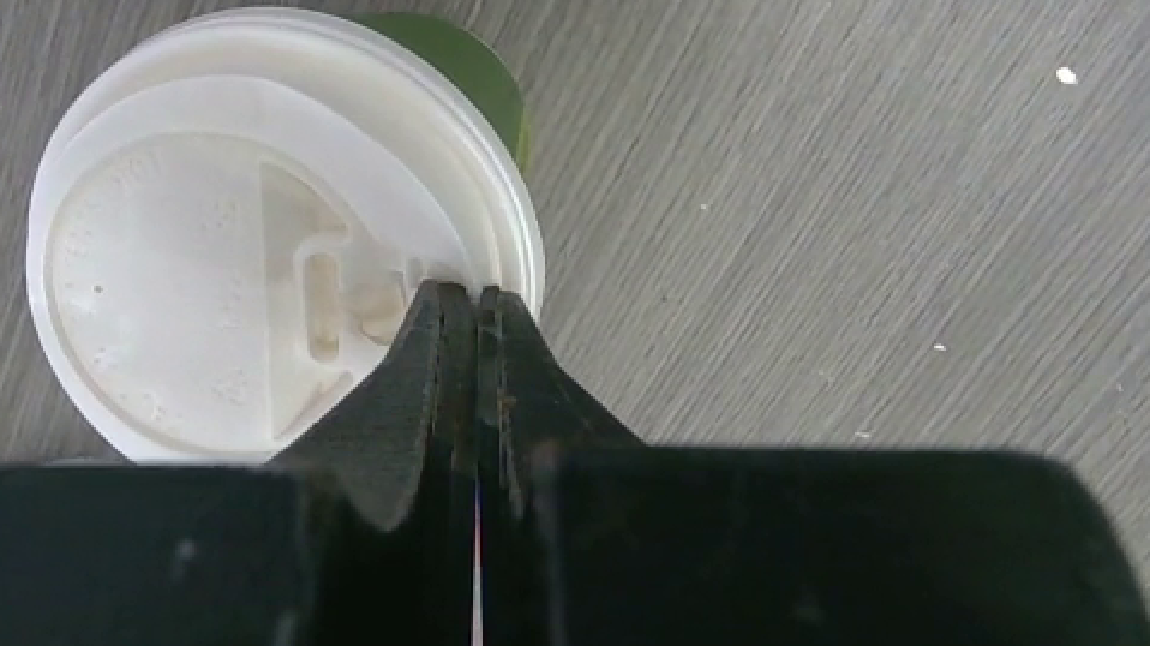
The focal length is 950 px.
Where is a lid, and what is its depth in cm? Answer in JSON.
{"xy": [181, 279], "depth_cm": 15.6}
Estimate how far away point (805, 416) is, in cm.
27.6
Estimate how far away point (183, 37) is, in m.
0.148
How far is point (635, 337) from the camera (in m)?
0.276
